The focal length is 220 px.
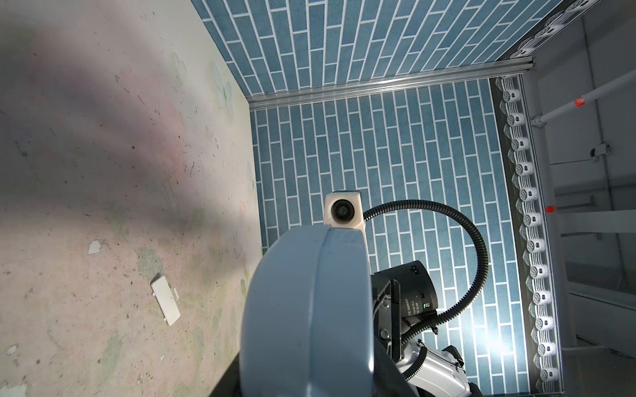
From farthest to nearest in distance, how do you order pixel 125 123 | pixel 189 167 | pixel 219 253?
pixel 219 253
pixel 189 167
pixel 125 123

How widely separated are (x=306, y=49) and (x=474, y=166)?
62.1 centimetres

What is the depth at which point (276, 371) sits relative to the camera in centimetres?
6.5

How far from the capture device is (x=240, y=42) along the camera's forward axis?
53.3cm

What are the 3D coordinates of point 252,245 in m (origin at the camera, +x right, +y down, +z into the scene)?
(-0.161, 0.086, 0.620)

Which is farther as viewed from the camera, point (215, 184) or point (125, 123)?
point (215, 184)

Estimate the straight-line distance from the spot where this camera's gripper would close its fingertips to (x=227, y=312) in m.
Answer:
0.38

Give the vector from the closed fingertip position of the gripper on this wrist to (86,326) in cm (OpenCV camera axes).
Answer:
(-17.3, 3.1, 7.5)

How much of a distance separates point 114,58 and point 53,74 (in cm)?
7.2

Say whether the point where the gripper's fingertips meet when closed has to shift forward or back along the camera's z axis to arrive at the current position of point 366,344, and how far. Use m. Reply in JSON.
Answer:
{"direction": "back", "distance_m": 0.028}

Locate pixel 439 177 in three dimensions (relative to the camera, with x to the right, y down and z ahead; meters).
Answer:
(0.425, -0.108, 0.732)

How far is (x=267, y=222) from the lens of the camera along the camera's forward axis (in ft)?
2.51

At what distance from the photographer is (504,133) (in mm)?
716

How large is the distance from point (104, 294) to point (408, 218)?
74.4cm

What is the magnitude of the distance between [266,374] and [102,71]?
281 mm

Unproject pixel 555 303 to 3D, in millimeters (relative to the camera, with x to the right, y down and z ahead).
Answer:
(770, 264, 696)

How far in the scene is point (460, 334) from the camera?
2.371 ft

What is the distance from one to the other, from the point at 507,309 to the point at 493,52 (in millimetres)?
748

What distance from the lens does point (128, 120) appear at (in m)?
0.23

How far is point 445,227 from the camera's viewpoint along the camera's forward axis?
728 mm

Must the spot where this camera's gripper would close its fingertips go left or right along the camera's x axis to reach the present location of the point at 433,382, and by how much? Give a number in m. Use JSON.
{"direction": "right", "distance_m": 0.194}

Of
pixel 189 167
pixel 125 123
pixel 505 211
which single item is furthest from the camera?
pixel 505 211

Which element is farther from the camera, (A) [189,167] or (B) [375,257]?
(B) [375,257]

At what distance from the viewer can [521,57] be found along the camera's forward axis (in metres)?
0.69

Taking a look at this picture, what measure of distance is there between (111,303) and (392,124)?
78.9cm

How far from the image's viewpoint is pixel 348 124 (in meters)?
0.75

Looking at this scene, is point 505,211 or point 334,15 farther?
point 505,211
